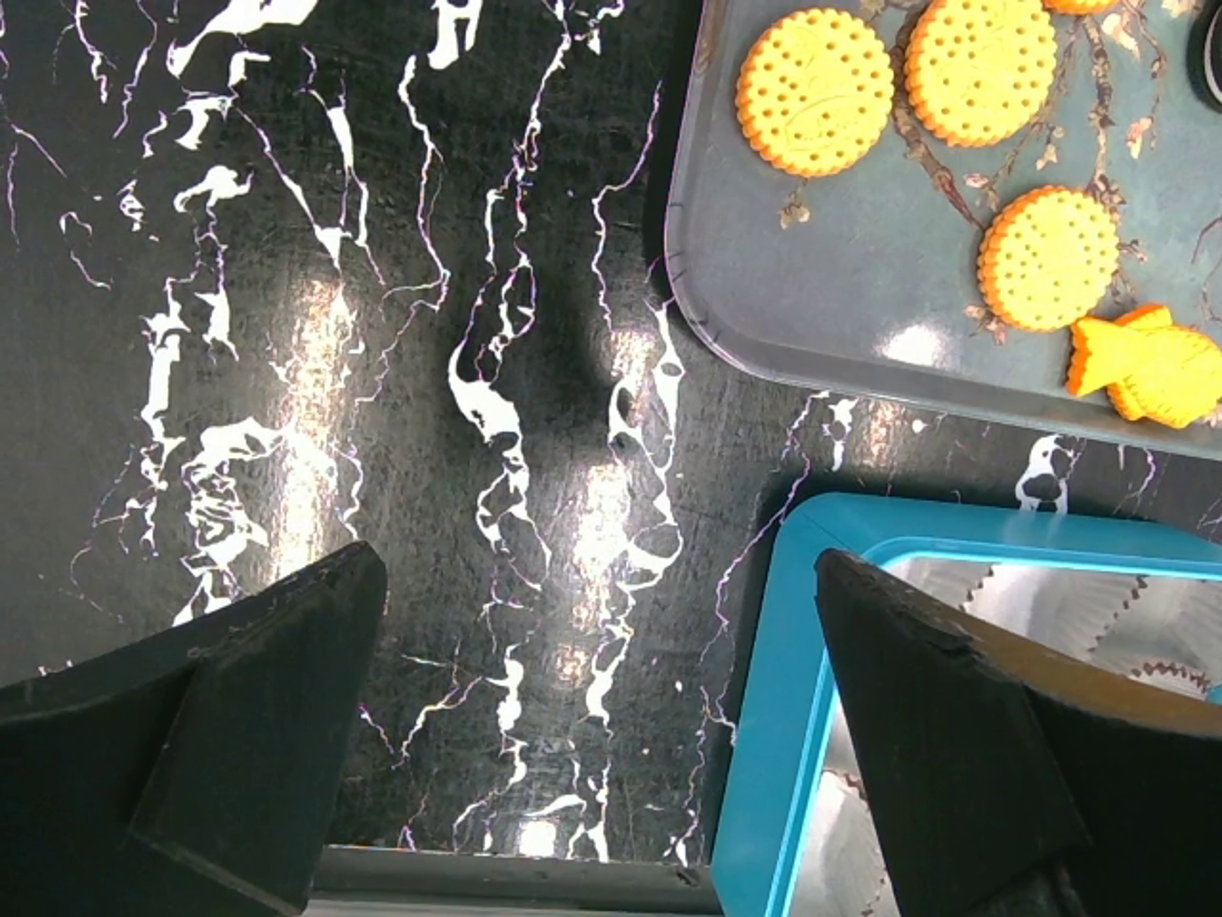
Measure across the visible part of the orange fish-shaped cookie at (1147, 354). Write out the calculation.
Actual size ≈ 4.1 cm
Endpoints: (1140, 419), (1153, 305)
Apparent size = √((1153 − 1140)² + (419 − 305)²) = 115 px
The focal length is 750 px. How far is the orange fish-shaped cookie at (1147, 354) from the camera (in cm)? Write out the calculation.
Depth = focal length × actual size ÷ apparent size = 750 × 4.1 ÷ 115 = 26.7 cm
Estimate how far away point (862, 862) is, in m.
0.288
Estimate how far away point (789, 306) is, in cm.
25.2
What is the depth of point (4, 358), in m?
0.221
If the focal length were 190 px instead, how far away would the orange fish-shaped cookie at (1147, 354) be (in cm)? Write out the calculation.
Depth = focal length × actual size ÷ apparent size = 190 × 4.1 ÷ 115 = 6.8 cm
